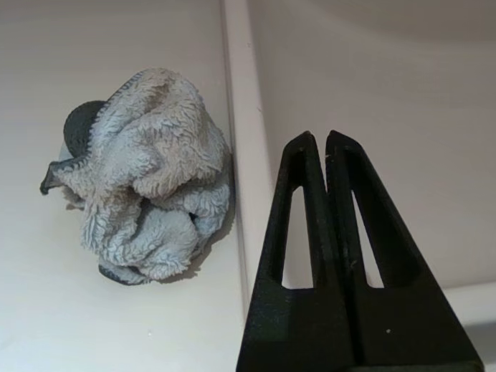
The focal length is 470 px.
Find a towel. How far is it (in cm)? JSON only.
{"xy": [143, 174], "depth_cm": 21.0}
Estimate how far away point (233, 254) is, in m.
0.260
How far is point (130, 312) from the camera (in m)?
0.240
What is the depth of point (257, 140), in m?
0.238
